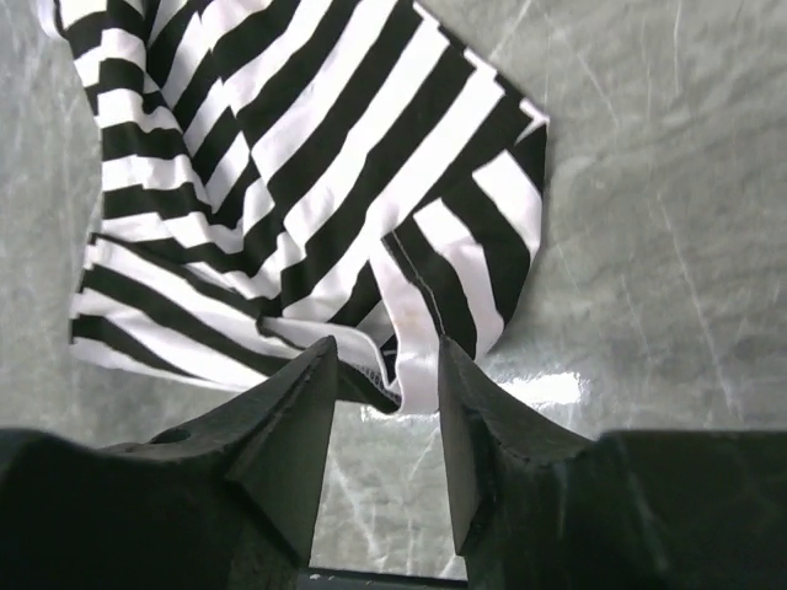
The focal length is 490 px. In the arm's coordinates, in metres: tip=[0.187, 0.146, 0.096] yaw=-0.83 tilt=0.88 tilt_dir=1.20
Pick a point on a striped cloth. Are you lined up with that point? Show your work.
Striped cloth: at (321, 169)
Spot straight below the gripper: (464, 320)
Gap right in the image: about -0.095 m
Gap up in the image: about 0.072 m
Image right, in the arm's axes = (cos(yaw), sin(yaw)) = (cos(-0.83), sin(-0.83)) = (0.675, -0.738)
Image up, in the arm's axes = (-sin(yaw), cos(yaw)) = (0.738, 0.675)
Move = gap right * image right + gap up * image up = -0.095 * (0.675, -0.738) + 0.072 * (0.738, 0.675) = (-0.011, 0.119) m
New position = tip + move = (0.187, 0.146) + (-0.011, 0.119) = (0.176, 0.265) m
Distance to move = sqrt((-0.011)^2 + 0.119^2) = 0.120 m
Lined up (within 0.02 m)? 0.120 >= 0.02, so no
